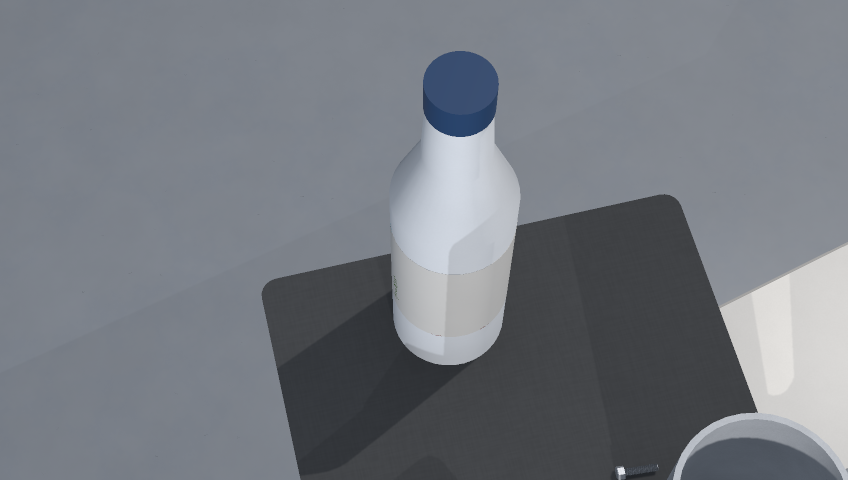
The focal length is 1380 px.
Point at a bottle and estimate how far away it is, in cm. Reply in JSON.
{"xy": [453, 218], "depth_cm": 60.1}
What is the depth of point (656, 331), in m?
0.748
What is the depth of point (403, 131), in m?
1.506
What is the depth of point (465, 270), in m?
0.633
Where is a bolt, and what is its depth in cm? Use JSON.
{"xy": [634, 470], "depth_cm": 70.9}
